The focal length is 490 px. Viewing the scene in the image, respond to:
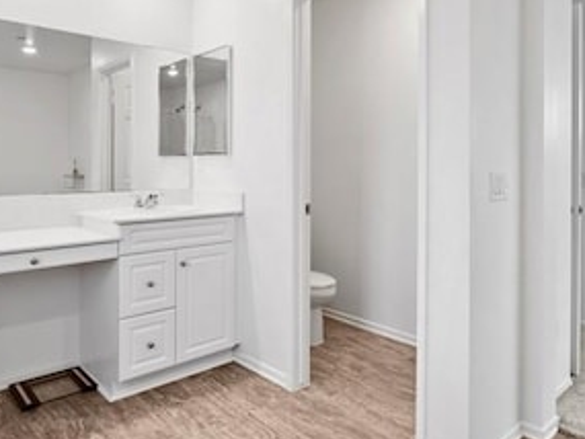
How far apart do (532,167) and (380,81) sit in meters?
1.53

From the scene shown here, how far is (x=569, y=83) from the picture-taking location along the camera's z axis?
7.77 feet

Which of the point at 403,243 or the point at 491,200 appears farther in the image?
the point at 403,243

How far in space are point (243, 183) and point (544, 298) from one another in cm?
164

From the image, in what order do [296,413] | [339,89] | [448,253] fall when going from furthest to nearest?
[339,89], [296,413], [448,253]

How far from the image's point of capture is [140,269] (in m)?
2.51

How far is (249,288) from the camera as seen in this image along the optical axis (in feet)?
9.52

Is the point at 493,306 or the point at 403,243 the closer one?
the point at 493,306

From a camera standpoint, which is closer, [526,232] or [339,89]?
[526,232]

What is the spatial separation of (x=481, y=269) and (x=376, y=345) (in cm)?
155

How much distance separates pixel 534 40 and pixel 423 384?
1.52 m

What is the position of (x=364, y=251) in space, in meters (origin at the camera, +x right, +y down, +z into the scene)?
(0.52, 0.20, 3.65)

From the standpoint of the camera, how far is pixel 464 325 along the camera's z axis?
6.23 feet

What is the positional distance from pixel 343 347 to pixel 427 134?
1.78 metres

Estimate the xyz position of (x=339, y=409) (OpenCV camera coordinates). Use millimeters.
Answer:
(223, 892, 2493)

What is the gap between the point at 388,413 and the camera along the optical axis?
2458 millimetres

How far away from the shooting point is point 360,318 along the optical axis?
371 cm

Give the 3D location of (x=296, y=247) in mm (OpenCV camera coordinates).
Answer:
(17, 124, 2607)

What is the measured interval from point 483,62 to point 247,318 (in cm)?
188

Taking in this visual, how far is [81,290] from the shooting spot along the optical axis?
9.34ft

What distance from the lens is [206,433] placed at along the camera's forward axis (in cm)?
226

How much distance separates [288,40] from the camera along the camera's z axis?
2472mm

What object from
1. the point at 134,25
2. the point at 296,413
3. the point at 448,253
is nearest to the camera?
the point at 448,253
